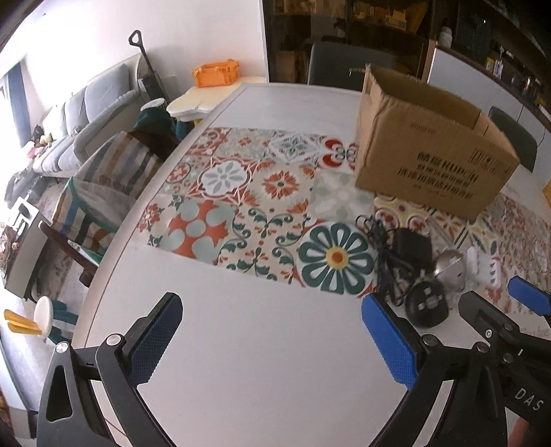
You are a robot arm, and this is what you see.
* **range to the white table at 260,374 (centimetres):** 17.5
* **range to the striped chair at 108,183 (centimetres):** 33.2
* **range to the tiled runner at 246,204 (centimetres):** 29.4
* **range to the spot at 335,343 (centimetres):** 18.8
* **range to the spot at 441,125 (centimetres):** 17.2
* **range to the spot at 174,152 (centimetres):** 37.8
